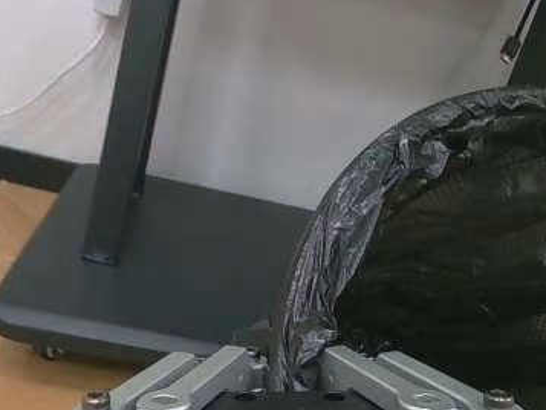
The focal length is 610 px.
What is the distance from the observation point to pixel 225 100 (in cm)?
95.9

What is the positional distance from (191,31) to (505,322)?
0.760m

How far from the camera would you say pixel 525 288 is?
25.7cm

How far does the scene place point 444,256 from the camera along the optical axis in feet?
0.812

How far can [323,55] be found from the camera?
36.93 inches

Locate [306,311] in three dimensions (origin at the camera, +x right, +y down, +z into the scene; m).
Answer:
(0.009, 0.029, 0.162)

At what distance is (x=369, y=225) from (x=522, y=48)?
0.793 metres

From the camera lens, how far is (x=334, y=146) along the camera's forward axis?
3.260 feet

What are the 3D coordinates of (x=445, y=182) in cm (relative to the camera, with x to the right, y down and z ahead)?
(6.3, -0.8, 22.4)

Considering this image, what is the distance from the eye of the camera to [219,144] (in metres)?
0.986

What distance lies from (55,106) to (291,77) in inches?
15.02

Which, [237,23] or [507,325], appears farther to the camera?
[237,23]

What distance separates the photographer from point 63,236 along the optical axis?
2.341 ft

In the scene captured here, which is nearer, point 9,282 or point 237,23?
point 9,282

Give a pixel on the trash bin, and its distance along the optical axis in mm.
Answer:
(519, 240), 246 mm

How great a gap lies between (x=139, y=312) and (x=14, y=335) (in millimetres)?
123

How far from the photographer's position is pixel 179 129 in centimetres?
97.5

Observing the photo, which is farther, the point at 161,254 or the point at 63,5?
the point at 63,5
